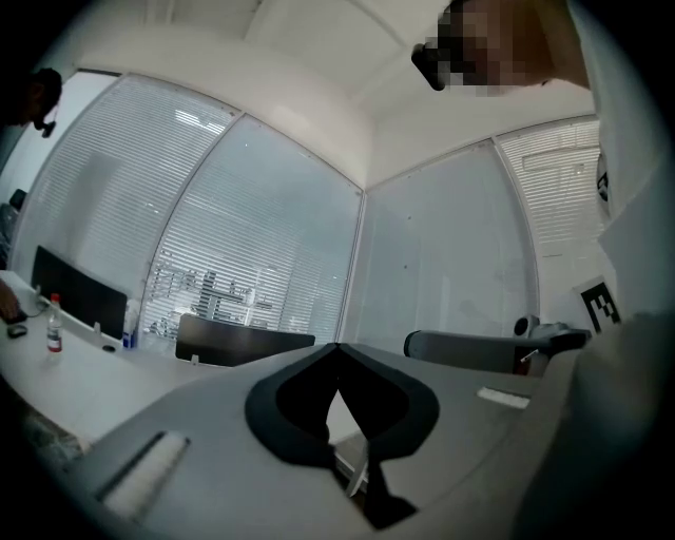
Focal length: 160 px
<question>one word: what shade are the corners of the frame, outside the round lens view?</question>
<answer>Black</answer>
<question>Please tell me the depth of the dark panel @ (244, 342) as seen from the camera. Use a full sentence.</question>
<answer>The dark panel @ (244, 342) is at a depth of 730 millimetres.</answer>
<question>farther from camera: pixel (327, 314) than pixel (213, 366)? (Y/N)</question>
<answer>Y</answer>
<question>What's the distance from my viewpoint to pixel (416, 292)? Use a full sentence.</question>
<answer>Pixel (416, 292) sits 816 millimetres from the camera.</answer>
<question>How far is pixel (429, 136) from me, looking through this camera? Use a full sentence.</question>
<answer>Pixel (429, 136) has a depth from the camera of 956 millimetres.</answer>
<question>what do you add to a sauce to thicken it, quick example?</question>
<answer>A cornstarch slurry</answer>
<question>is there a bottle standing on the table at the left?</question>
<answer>Yes, there's a bottle standing on the table on the left side.</answer>
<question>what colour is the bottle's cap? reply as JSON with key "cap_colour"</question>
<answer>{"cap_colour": "red"}</answer>
